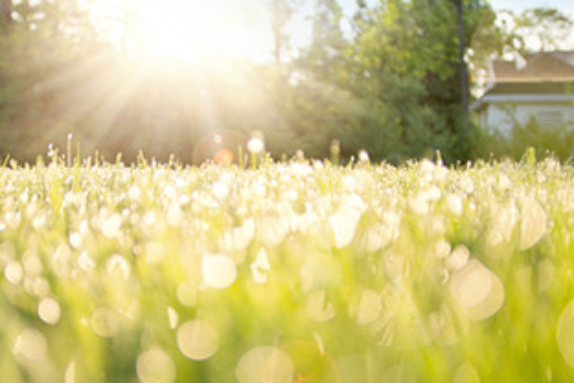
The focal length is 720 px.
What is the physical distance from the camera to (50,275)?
54.8 inches

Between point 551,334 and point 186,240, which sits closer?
point 551,334

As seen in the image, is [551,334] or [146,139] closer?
[551,334]

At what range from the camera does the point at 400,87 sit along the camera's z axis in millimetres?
26838

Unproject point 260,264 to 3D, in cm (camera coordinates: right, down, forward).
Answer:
(-5, 14, 134)

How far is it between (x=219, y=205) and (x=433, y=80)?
3597 cm

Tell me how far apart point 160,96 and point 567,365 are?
16852 millimetres

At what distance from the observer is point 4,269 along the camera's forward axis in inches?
57.7

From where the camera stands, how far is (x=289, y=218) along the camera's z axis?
209cm

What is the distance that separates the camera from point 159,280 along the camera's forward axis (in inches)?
50.7

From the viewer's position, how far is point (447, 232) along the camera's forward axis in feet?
7.51

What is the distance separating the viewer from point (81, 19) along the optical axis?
19031 millimetres

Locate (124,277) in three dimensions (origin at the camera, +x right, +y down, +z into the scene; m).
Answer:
(-0.30, 0.16, 1.28)

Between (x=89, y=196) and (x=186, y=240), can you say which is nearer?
(x=186, y=240)

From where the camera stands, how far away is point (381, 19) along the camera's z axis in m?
30.1

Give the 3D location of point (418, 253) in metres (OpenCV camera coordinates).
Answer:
(0.29, 0.14, 1.61)

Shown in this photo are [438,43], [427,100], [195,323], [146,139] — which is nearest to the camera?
[195,323]

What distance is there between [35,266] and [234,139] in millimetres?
16830

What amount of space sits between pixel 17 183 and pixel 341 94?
17.8 meters

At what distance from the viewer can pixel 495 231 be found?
2076 millimetres

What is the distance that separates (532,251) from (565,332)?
109 cm

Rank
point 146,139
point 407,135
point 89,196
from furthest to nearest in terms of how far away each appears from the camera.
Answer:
point 407,135
point 146,139
point 89,196

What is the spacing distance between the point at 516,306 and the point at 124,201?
2351mm
